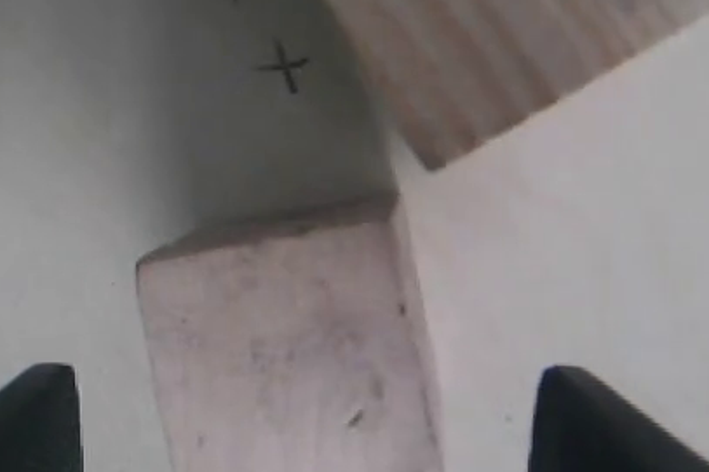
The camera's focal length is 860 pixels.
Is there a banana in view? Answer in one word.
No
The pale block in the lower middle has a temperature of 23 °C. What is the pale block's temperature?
The pale block's temperature is 23 °C.
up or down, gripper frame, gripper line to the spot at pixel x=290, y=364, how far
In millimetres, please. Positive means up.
+6
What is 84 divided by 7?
It's 12.
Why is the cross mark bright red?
The cross mark is actually dark, not bright red.
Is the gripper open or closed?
It is open.
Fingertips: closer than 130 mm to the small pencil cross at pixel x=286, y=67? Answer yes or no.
yes
